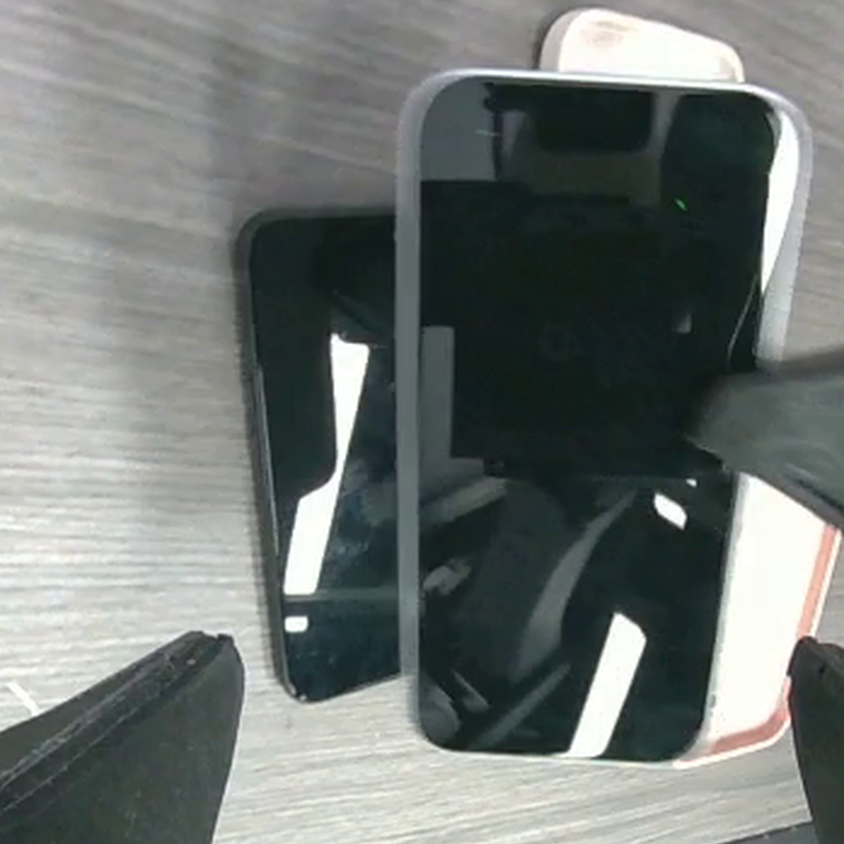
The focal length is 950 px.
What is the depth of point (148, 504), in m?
0.25
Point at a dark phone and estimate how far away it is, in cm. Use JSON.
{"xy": [315, 272], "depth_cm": 24.8}
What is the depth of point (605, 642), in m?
0.20
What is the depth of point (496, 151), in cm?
16.9
